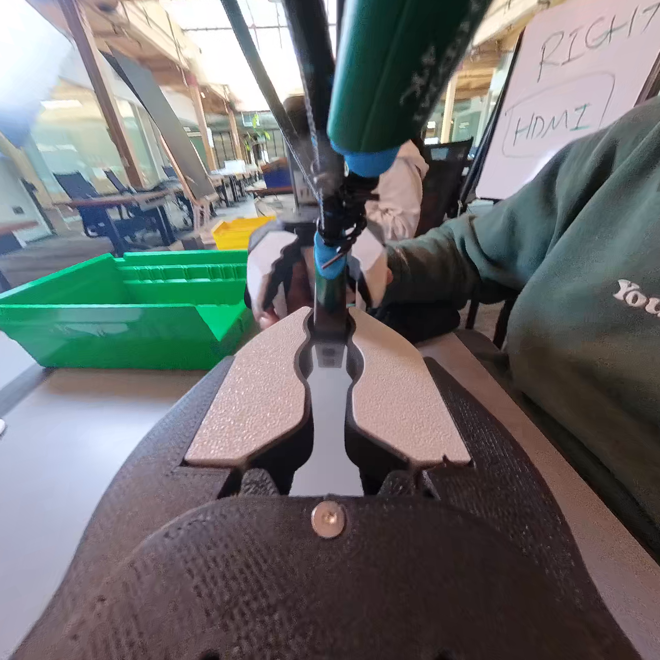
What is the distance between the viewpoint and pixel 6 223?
1.616 m

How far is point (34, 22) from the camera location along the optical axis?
404 millimetres

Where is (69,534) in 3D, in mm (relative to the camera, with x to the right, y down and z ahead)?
(-194, 152, 207)

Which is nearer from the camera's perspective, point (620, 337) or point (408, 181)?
point (620, 337)

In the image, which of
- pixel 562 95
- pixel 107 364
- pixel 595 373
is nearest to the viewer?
pixel 595 373

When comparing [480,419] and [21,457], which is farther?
[21,457]

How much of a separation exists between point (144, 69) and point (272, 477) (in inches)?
57.05

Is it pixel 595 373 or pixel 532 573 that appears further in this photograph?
pixel 595 373

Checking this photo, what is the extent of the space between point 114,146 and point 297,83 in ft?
10.498

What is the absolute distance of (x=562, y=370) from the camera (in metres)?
0.256

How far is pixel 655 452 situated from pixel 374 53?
29.8cm

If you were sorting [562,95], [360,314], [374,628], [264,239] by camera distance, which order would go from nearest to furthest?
[374,628] → [360,314] → [264,239] → [562,95]

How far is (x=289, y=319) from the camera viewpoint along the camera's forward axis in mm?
116

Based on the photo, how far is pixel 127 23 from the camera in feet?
13.710

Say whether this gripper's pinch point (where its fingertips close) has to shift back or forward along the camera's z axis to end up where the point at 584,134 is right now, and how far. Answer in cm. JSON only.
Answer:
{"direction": "forward", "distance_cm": 35.3}

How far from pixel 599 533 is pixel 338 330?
0.239 meters

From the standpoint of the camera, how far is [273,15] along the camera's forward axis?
4.654 meters

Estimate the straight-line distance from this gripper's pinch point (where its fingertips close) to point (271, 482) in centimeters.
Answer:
9.6

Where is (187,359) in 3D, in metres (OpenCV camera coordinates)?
(-0.181, 0.037, 0.352)

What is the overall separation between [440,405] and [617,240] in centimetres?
28.7

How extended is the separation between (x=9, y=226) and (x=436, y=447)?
239.1 centimetres

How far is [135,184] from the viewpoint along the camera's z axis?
4.551 metres

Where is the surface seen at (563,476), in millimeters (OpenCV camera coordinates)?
(187, 117, 222)

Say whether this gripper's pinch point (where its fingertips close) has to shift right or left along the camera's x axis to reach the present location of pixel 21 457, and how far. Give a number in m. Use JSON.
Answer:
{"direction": "left", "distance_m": 0.297}

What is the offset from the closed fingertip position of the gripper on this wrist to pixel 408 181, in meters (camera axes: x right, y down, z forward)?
(0.265, -0.491, 0.788)

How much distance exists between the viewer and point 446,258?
0.399 metres

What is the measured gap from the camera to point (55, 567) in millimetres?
190
